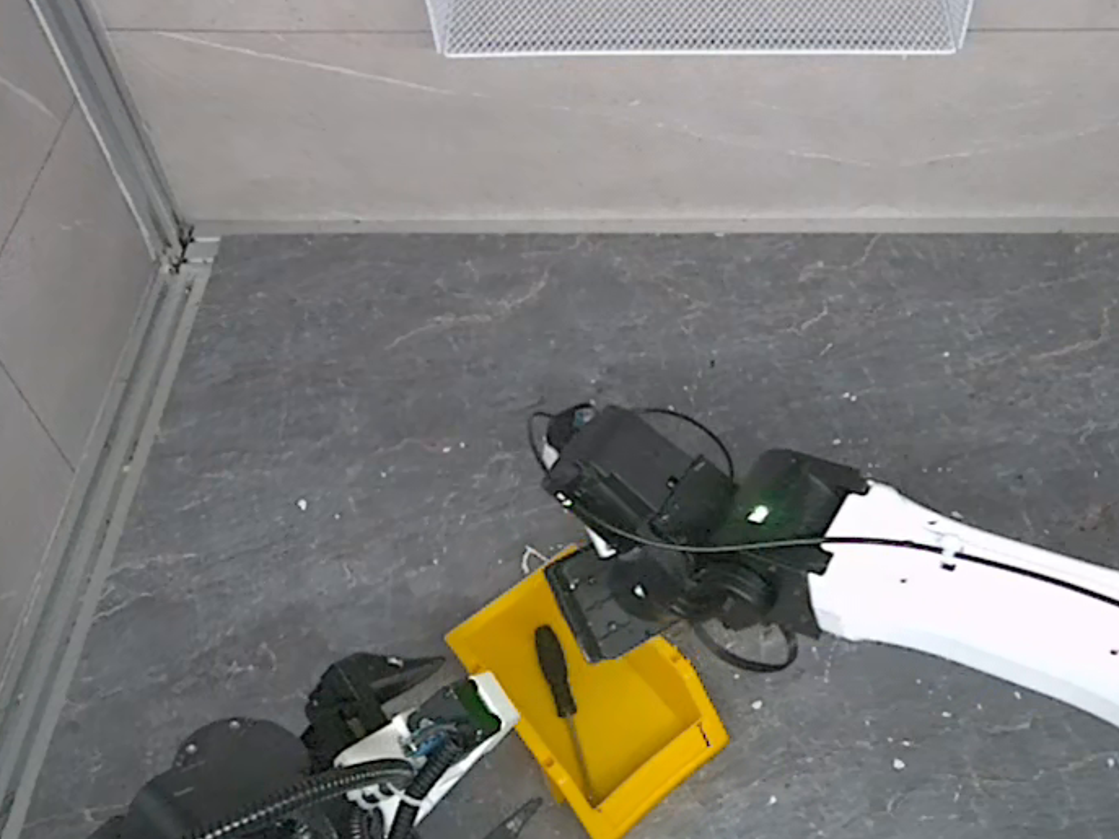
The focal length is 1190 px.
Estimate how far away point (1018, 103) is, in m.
1.158
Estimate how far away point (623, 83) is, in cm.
112.8
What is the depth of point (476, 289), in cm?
118.9
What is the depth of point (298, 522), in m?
1.018
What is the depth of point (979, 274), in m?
1.204
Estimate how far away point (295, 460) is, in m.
1.062
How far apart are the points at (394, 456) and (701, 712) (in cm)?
37.8
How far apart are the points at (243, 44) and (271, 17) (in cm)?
4.3
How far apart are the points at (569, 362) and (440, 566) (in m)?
0.237
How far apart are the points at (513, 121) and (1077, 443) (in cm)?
61.7
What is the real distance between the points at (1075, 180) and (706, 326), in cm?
42.0
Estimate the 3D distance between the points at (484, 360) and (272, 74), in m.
0.337
